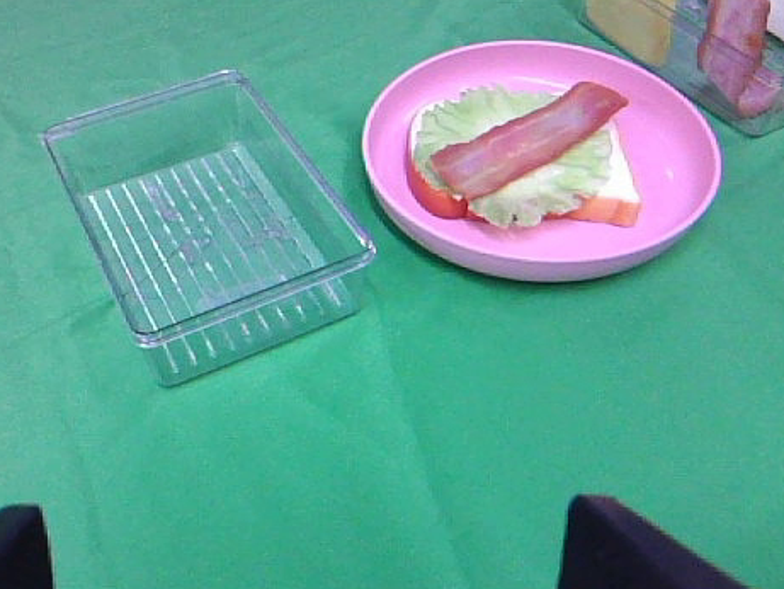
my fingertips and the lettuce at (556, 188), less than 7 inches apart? No
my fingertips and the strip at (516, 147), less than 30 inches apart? Yes
